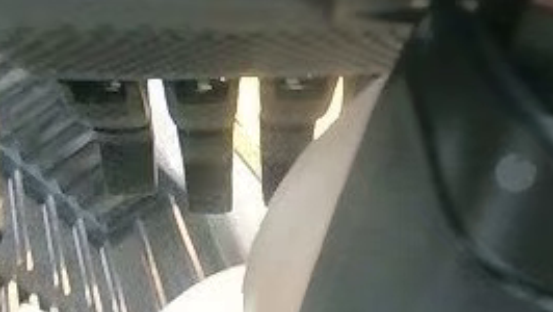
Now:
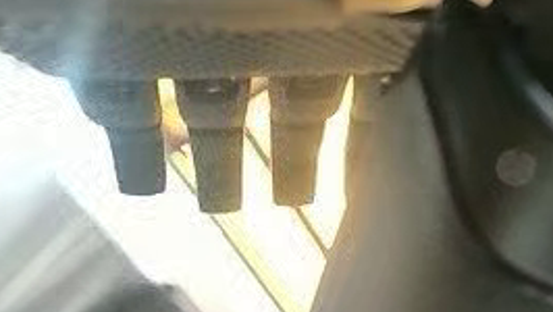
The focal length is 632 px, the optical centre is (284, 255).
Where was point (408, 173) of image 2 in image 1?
on the gripper
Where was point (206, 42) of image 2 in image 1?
on the gripper
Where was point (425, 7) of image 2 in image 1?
on the gripper
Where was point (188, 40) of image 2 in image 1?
on the gripper
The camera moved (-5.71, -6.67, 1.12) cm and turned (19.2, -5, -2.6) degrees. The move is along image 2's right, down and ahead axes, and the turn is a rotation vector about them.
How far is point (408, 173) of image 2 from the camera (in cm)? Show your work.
Same point in image 1: it moves with the camera, so can't triangulate
Depth by eye ≈ 6.0 cm
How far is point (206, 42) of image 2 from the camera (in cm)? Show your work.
Same point in image 1: it moves with the camera, so can't triangulate
Depth by eye ≈ 7.6 cm
